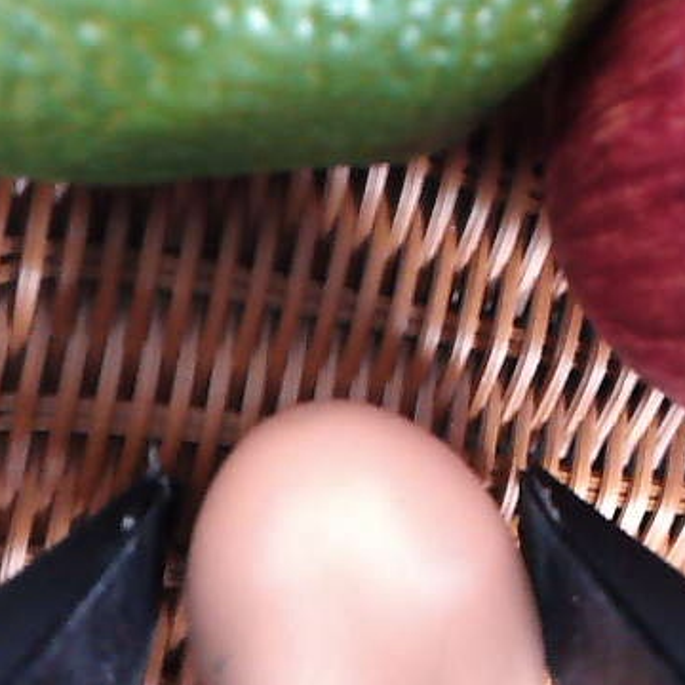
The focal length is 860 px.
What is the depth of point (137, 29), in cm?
6.7
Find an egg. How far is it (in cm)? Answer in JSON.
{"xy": [360, 604], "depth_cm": 9.6}
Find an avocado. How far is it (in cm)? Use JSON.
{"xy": [90, 4], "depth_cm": 6.5}
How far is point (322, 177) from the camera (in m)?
0.124
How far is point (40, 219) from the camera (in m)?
0.117
